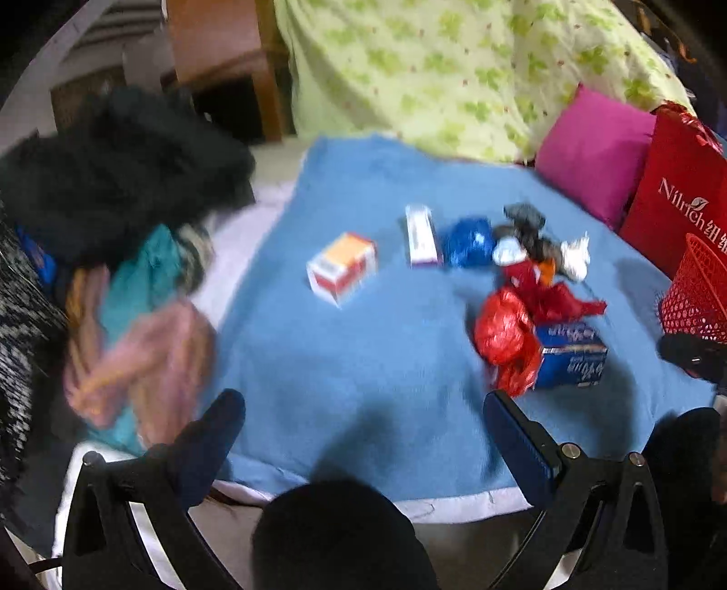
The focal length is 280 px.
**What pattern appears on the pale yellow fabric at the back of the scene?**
The pale yellow fabric bears a green leafy or floral print.

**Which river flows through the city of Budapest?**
The Danube

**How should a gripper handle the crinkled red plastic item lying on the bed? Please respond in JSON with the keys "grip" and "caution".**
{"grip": "Close gently around the bulkiest part of the item.", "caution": "Avoid pulling sharply, as thin plastic may tear or slip."}

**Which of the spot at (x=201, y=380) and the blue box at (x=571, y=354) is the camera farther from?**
It would be the spot at (x=201, y=380).

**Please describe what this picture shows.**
The picture shows assorted small boxes and wrapped items on a blue-covered bed, with a pile of clothes on the left, a pink cushion and a red bag on the right, and dark gripper parts in the foreground.

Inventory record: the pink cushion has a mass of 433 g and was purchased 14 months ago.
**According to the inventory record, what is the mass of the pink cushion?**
433 g

